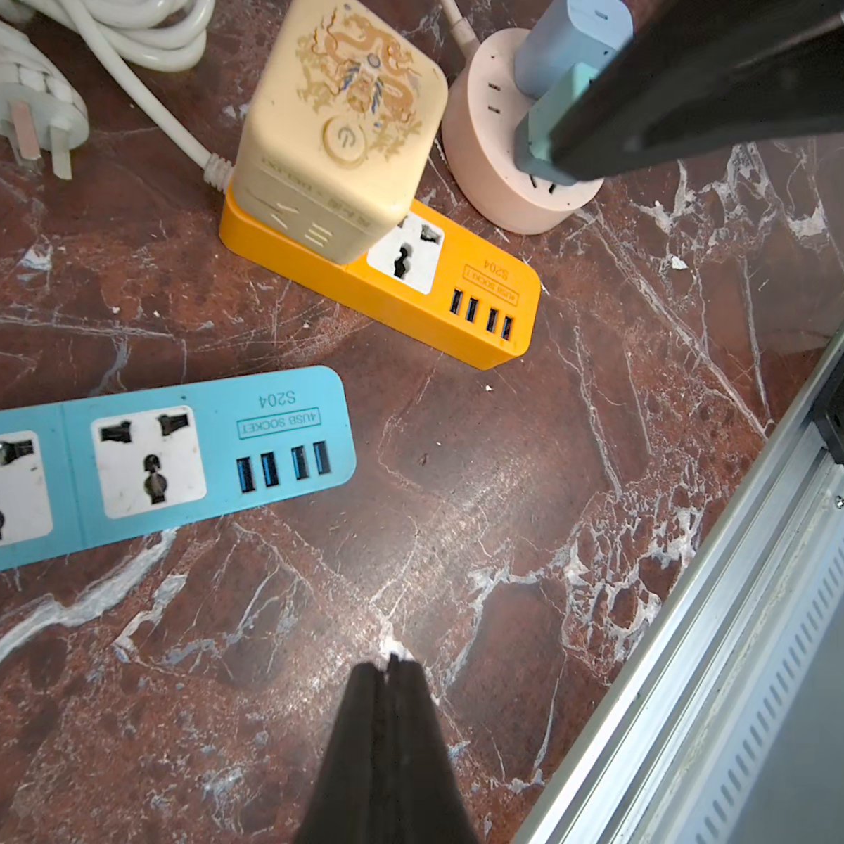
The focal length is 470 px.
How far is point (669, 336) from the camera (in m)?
0.334
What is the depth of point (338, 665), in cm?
22.2
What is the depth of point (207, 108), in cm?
22.4
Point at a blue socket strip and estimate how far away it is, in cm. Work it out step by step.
Location: (96, 475)
Opposite edges: (87, 399), (110, 543)
Size in pixels = √((110 - 87)² + (543 - 399)²) = 146 px
True size ≈ 4.8 cm
Depth = focal length × true size / size in pixels = 470 × 4.8 / 146 = 15.5 cm
